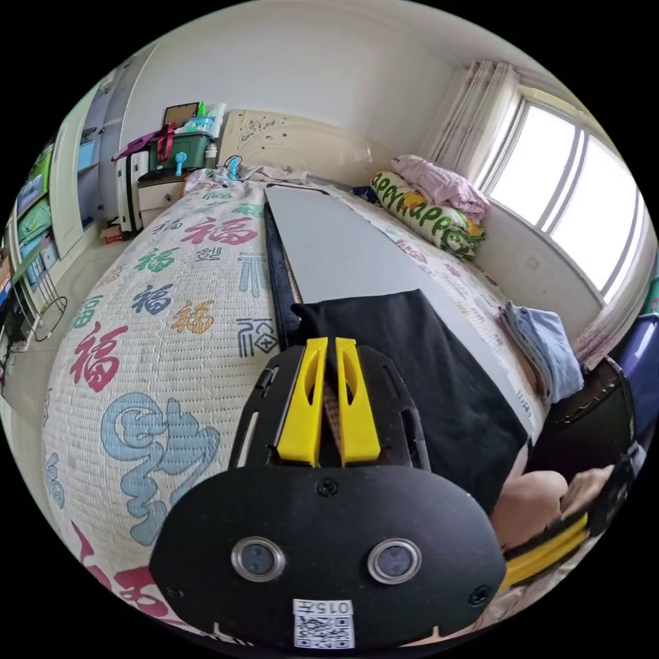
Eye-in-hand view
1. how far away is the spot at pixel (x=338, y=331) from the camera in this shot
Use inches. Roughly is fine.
Around 15in.
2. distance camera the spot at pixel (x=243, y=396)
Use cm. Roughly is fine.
The camera is 32cm from the spot at pixel (x=243, y=396).
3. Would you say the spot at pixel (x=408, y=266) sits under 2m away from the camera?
Yep
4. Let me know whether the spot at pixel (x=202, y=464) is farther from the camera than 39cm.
Nope
